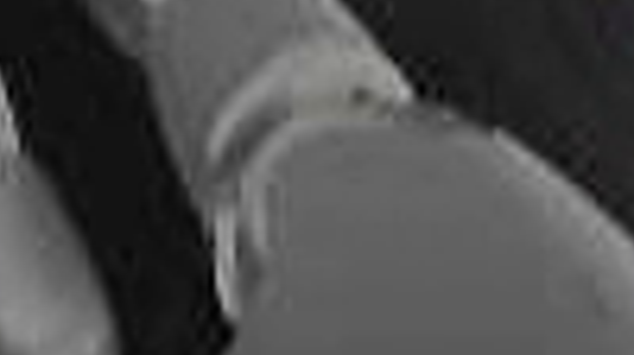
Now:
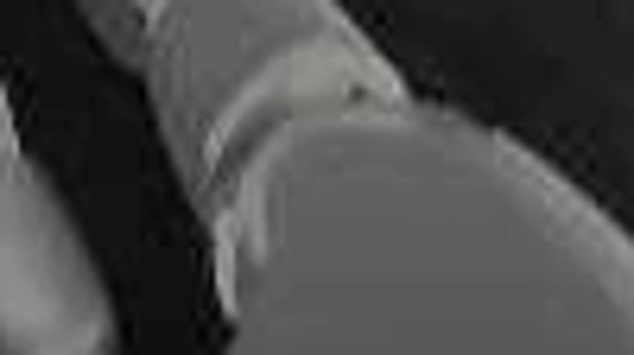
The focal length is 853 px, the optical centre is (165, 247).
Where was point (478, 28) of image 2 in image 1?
[441, 44]
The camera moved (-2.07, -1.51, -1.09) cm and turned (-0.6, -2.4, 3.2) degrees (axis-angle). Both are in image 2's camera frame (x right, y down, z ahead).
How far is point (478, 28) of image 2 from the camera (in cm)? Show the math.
Match in image 1: (441, 44)
Lens distortion: too large to triangulate
Depth ≈ 111.9 cm
